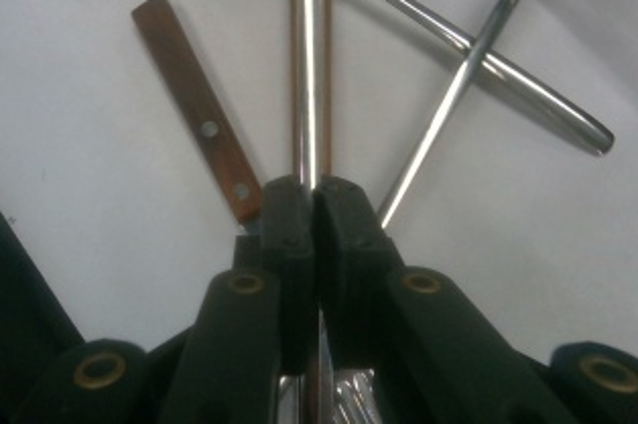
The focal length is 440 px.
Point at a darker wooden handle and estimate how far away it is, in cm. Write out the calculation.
Location: (155, 17)
Endpoints: (185, 117), (218, 101)
Size in pixels = √((218 - 185)² + (117 - 101)²) = 37 px
Real size ≈ 1.4 cm
Depth = focal length · real size / size in pixels = 440 · 1.4 / 37 = 16.6 cm
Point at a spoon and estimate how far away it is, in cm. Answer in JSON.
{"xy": [573, 120], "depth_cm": 16.1}
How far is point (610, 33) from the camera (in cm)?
16.6
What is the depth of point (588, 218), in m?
0.16
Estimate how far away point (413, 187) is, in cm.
16.5
